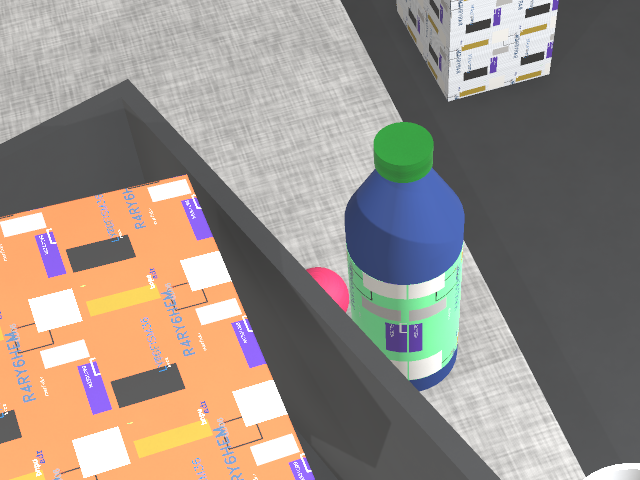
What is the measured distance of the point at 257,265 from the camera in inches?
21.88

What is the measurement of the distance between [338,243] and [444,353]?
0.430 feet

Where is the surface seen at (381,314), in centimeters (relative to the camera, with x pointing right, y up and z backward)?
(3.4, -4.2, -61.9)

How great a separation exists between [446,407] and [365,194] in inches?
6.44

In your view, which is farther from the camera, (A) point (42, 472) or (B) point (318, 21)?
(B) point (318, 21)

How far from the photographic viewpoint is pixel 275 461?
1.516 feet

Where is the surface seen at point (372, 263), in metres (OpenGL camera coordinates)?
(0.028, -0.012, -0.586)

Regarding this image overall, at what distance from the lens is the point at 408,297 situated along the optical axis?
601mm

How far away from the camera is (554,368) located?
163.1 cm

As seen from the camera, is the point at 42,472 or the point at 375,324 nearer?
the point at 42,472

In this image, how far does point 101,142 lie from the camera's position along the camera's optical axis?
0.625 metres

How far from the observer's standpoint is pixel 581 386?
5.278 ft

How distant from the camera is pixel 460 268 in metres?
0.616

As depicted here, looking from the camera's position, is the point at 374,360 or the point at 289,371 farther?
the point at 289,371

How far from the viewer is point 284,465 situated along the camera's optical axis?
0.462 metres

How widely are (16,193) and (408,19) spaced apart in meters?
1.566

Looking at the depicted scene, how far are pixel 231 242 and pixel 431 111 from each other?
4.742 ft

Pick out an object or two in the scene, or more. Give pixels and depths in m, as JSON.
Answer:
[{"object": "bottle", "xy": [407, 256], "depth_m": 0.576}]
